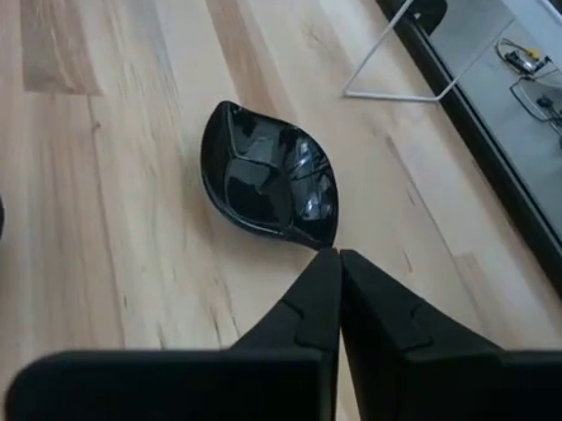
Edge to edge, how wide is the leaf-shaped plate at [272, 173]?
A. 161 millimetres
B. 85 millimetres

B

